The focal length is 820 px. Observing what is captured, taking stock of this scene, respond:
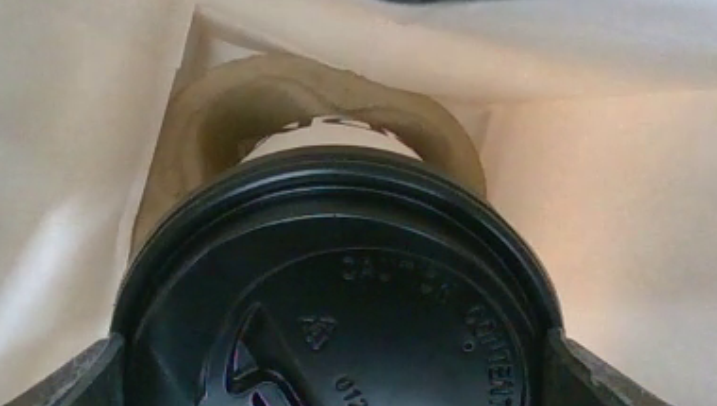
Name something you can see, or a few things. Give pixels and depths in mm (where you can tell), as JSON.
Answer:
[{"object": "moulded beige pulp carrier", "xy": [306, 84]}, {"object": "takeout coffee cup", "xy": [344, 395], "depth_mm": 143}]

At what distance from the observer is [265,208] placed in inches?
5.50

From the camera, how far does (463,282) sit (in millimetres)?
139

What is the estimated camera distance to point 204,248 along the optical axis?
0.452 ft

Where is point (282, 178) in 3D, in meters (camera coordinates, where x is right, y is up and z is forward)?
(-0.013, 0.004, 0.141)

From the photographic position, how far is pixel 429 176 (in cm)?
14.3

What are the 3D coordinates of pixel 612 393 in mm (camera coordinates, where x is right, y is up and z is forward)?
(35, -26, 111)

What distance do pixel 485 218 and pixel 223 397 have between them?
56 mm

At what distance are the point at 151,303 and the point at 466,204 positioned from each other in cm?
5.7

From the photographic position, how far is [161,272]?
5.53 inches

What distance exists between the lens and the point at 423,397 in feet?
0.47

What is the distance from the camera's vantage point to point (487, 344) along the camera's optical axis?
14.1 cm

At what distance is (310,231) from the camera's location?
0.450 feet
